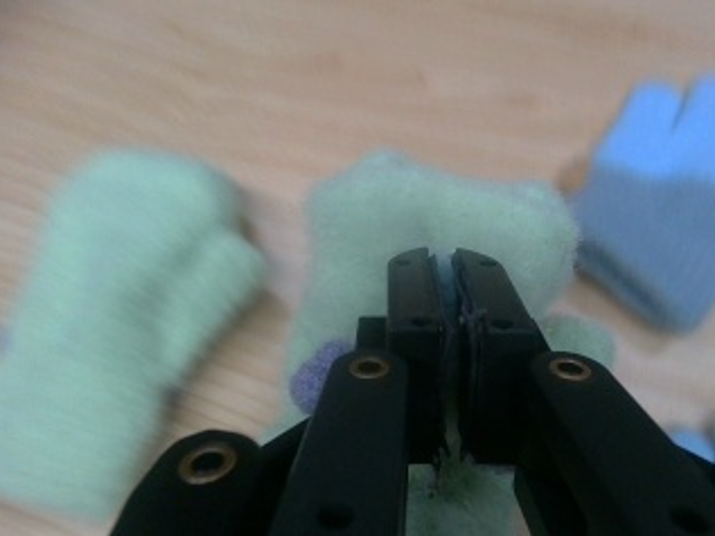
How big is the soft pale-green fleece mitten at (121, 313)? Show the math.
Real size ~ 10.9 cm
Edge pixels: (28, 503), (196, 162)
Apparent size = sqrt((196 - 28)**2 + (503 - 162)**2) = 380 px
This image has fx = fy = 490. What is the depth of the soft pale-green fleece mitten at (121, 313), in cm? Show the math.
Distance = focal length * real size / apparent size = 490 * 10.9 / 380 = 14.1 cm
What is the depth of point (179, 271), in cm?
15.0
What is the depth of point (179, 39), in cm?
23.9
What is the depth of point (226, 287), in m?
0.15
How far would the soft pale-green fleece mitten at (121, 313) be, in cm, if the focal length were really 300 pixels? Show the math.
Distance = focal length * real size / apparent size = 300 * 10.9 / 380 = 8.6 cm
